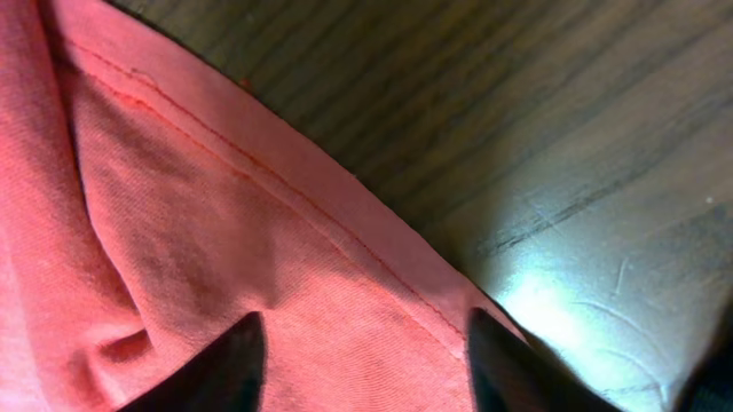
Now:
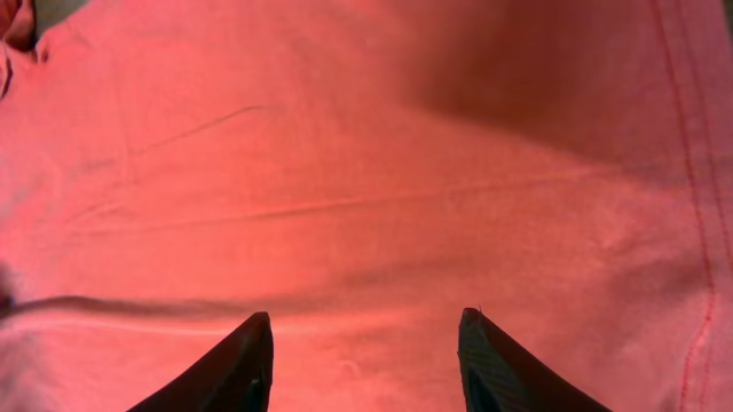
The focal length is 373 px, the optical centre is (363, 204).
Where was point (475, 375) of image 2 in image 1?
on the gripper
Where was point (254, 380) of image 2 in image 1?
on the gripper
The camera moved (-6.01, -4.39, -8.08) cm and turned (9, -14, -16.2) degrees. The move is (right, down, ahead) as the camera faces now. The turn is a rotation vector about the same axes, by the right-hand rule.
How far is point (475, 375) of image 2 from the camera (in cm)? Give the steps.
Match in image 1: it moves with the camera, so can't triangulate
Depth by eye: about 8.2 cm
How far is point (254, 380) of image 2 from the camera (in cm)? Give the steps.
Match in image 1: it moves with the camera, so can't triangulate
Depth by eye: about 8.1 cm
